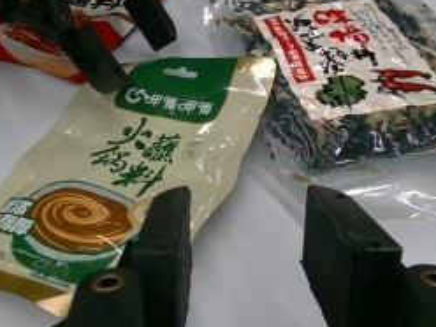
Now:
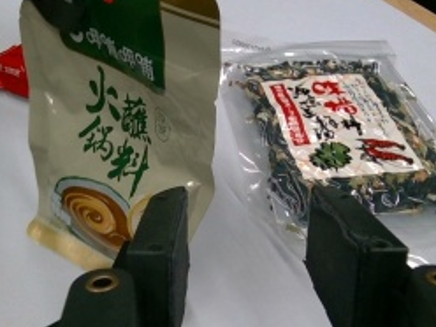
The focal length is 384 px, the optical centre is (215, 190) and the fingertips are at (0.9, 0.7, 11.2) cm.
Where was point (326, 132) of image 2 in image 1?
[333, 65]
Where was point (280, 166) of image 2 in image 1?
[281, 107]
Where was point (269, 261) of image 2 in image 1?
[276, 221]
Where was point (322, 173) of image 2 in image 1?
[333, 111]
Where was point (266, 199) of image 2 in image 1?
[266, 147]
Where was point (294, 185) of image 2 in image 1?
[299, 127]
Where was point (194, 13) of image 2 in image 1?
out of view
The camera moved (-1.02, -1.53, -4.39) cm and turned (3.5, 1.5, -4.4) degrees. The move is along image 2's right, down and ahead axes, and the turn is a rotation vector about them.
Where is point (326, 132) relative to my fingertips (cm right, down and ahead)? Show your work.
Same point in image 1: (333, 65)
Lens distortion: small
With the camera's turn undone = (333, 65) rotated by (-3.5, -1.5, 4.4) degrees = (328, 100)
Shift in y = 100 − 132 = -32 px
Pixels from centre = 100 − 190 = -90 px
Depth = (focal length × move down − pixels from centre × move ahead) / shift = (384 × (-1.53) − (-90) × (-4.39)) / (-32) = (-587.52 − 395.1) / (-32) = -982.62 / (-32) = 30.7 cm
Right of the camera = (x − centre x) × depth / focal length = (326 − 215) × 30.7 / 384 = 8.9 cm
Down from the camera = (y − centre y) × depth / focal length = (132 − 190) × 30.7 / 384 = -4.6 cm
Offset = (right, down, depth) − fingertips = (8.9, -4.6, 30.7) − (0.9, 0.7, 11.2) = (8.0, -5.3, 19.5) cm
If I closed now, would that point be between the fingertips? no
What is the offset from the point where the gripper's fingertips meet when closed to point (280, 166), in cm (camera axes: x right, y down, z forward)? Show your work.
Same point in image 1: (281, 107)
Lens distortion: small
With the camera's turn undone = (281, 107) rotated by (-3.5, -1.5, 4.4) degrees = (275, 136)
Shift in y = 136 − 166 = -30 px
Pixels from centre = 136 − 190 = -54 px
Depth = (focal length × move down − pixels from centre × move ahead) / shift = (384 × (-1.53) − (-54) × (-4.39)) / (-30) = (-587.52 − 237.06) / (-30) = -824.58 / (-30) = 27.5 cm
Right of the camera = (x − centre x) × depth / focal length = (280 − 215) × 27.5 / 384 = 4.7 cm
Down from the camera = (y − centre y) × depth / focal length = (166 − 190) × 27.5 / 384 = -1.7 cm
Offset = (right, down, depth) − fingertips = (4.7, -1.7, 27.5) − (0.9, 0.7, 11.2) = (3.8, -2.4, 16.3) cm
If I closed now, would that point be between the fingertips? no
